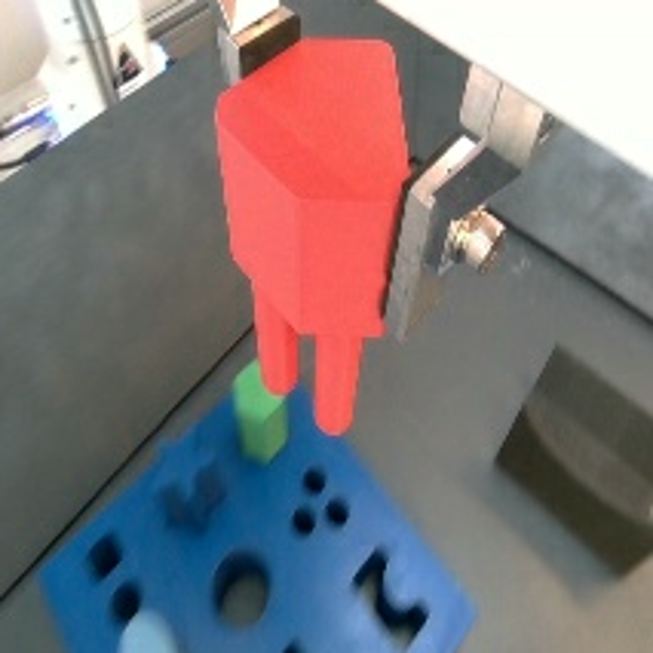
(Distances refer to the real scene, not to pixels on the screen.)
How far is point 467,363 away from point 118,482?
352mm

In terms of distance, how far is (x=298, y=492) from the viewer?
0.378 meters

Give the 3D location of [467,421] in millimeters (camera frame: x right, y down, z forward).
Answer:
(136, 69, 471)

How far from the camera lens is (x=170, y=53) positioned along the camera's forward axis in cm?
87.7

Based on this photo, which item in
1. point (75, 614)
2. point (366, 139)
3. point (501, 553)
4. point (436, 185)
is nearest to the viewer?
point (436, 185)

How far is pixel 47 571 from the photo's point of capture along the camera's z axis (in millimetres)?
341

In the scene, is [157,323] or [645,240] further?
[645,240]

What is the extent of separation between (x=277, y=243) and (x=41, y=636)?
372 millimetres

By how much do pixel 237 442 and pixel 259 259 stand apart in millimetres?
271

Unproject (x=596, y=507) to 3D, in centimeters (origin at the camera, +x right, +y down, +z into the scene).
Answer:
(21.2, 10.7, 38.6)

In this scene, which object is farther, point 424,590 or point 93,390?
point 93,390

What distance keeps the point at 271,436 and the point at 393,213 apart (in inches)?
10.82

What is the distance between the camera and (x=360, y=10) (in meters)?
0.589

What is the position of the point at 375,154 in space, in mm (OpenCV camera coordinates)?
(12, -33, 123)

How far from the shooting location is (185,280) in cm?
46.3

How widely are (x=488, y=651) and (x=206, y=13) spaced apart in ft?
2.964

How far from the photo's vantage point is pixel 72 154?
400 millimetres

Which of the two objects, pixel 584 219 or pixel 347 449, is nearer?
pixel 347 449

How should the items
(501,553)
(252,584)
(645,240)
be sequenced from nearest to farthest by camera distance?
1. (252,584)
2. (501,553)
3. (645,240)

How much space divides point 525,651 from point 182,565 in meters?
0.268

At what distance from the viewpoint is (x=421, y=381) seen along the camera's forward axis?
0.491 m

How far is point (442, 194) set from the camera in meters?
0.104

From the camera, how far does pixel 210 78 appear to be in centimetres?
47.6
